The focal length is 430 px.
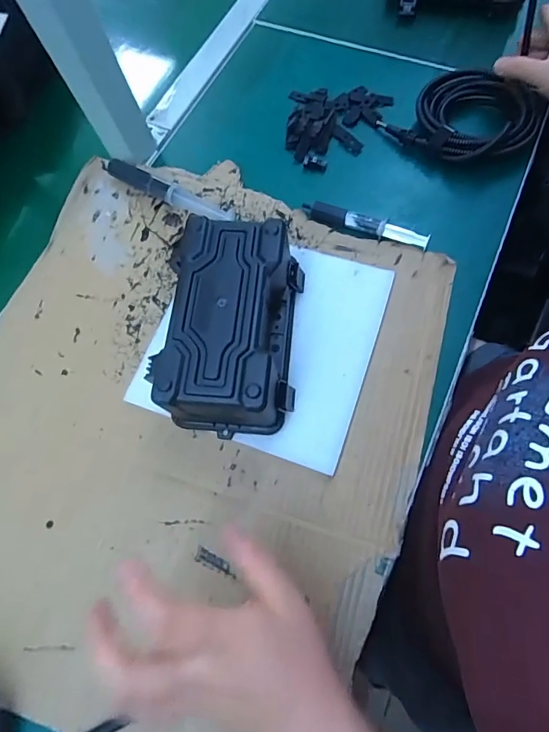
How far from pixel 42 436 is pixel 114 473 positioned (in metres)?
0.081

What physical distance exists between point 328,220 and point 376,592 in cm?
34.1

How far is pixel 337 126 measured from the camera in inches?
18.77

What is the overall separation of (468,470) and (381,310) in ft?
0.578

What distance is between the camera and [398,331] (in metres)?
0.404

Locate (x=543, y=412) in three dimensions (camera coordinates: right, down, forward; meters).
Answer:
(0.156, 0.025, 0.249)

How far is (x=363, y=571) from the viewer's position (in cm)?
36.1

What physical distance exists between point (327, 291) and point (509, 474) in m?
0.232

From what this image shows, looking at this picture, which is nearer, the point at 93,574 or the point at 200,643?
the point at 200,643

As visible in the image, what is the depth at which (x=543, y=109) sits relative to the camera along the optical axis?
1.322ft

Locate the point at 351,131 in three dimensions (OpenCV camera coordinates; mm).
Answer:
(91, -275, 471)

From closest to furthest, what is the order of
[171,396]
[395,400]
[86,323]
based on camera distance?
1. [171,396]
2. [395,400]
3. [86,323]

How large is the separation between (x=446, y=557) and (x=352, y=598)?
0.121 metres

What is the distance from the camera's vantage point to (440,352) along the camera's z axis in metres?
0.397

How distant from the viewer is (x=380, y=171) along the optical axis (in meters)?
0.459

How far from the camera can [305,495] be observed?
1.247ft

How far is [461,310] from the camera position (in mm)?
408

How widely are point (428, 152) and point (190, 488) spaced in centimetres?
41.5

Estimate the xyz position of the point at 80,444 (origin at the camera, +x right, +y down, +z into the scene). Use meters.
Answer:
(-0.175, 0.068, 0.414)

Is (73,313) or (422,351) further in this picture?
(73,313)

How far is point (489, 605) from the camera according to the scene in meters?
0.228

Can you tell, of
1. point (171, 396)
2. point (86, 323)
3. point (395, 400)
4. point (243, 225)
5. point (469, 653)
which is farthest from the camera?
point (86, 323)

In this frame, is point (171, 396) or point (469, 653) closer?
point (469, 653)
